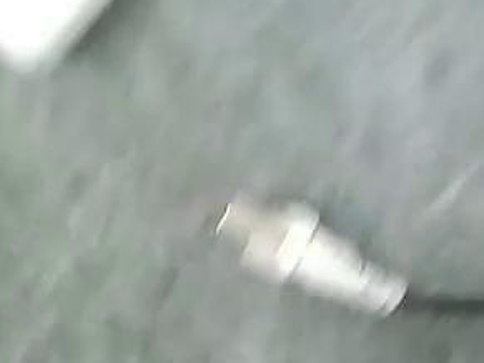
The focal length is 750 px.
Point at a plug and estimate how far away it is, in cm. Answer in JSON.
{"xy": [285, 245], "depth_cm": 19.1}
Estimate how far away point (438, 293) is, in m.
0.202
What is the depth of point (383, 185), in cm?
19.2
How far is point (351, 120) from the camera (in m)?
0.186
